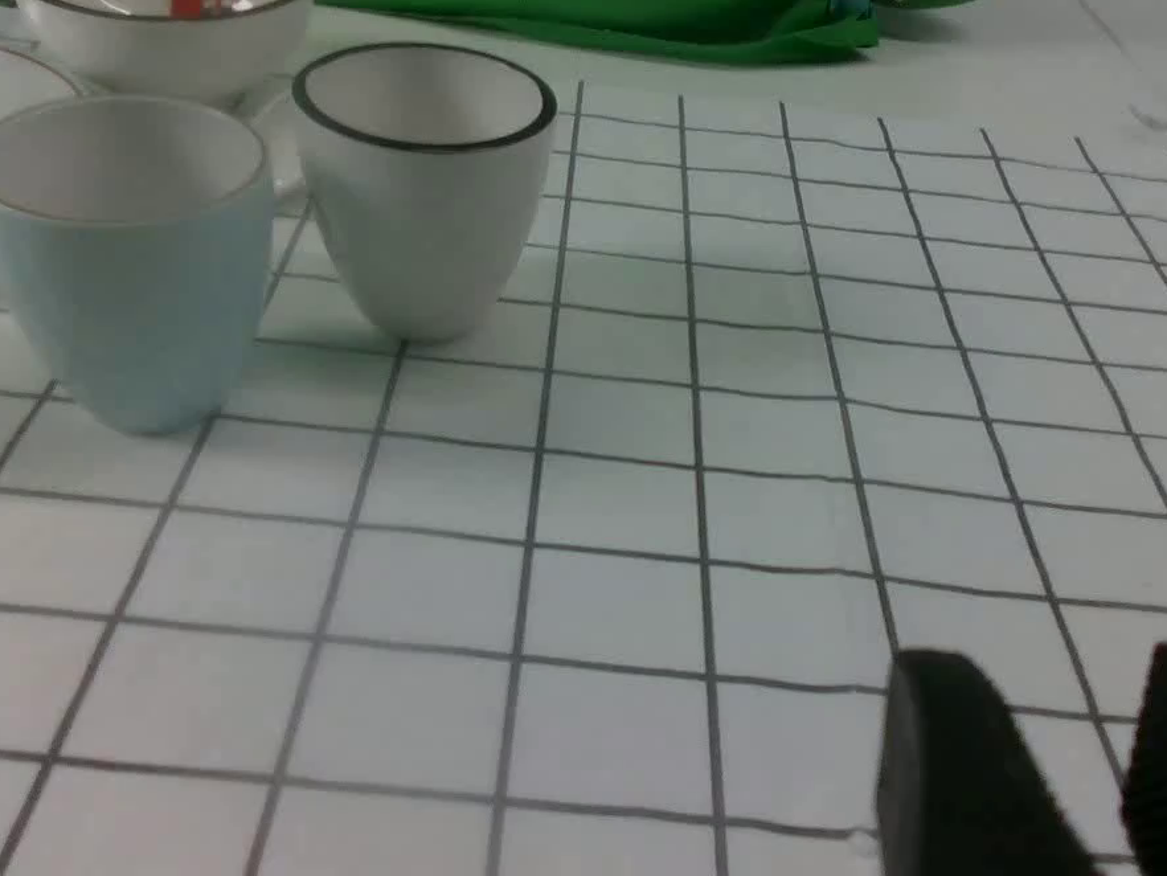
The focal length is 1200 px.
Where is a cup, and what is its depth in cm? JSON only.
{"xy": [122, 183], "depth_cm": 35.1}
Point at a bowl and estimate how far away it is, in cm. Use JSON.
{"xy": [158, 37], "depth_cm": 44.3}
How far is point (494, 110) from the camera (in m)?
0.385
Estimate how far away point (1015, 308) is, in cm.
45.7
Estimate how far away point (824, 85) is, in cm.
61.2
